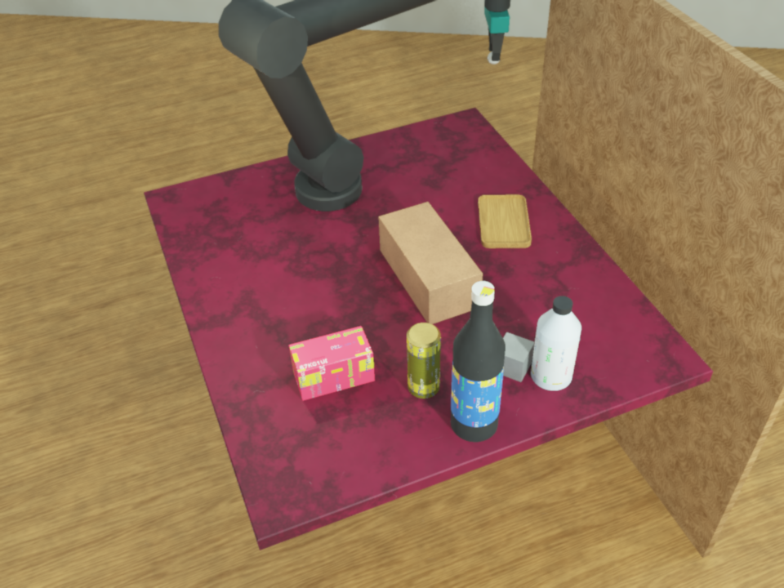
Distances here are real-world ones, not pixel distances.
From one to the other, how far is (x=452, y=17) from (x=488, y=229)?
2.38m

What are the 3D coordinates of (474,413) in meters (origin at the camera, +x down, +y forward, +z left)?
(0.181, 1.272, -0.124)

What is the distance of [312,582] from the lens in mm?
1974

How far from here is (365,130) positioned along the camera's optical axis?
3.31 meters

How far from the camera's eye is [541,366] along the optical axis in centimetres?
136.4

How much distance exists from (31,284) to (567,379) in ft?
6.54

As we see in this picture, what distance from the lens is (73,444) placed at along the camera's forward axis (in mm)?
2275

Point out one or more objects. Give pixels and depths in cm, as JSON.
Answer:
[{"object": "box", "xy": [429, 261], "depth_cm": 149.6}, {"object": "bottle", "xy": [555, 345], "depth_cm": 131.6}]

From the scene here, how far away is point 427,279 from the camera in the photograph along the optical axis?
4.802 feet

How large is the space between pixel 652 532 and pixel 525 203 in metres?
0.90

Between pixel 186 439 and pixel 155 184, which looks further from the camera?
pixel 155 184

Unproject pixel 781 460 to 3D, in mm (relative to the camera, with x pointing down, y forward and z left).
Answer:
(431, 2176, -1008)

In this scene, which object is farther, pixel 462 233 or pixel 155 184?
pixel 155 184

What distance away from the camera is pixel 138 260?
9.187 ft

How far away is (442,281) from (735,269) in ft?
1.86

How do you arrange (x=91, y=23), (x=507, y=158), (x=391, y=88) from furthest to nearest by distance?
(x=91, y=23) > (x=391, y=88) > (x=507, y=158)

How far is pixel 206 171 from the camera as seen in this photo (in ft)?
10.32

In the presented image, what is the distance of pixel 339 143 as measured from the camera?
1.67 m
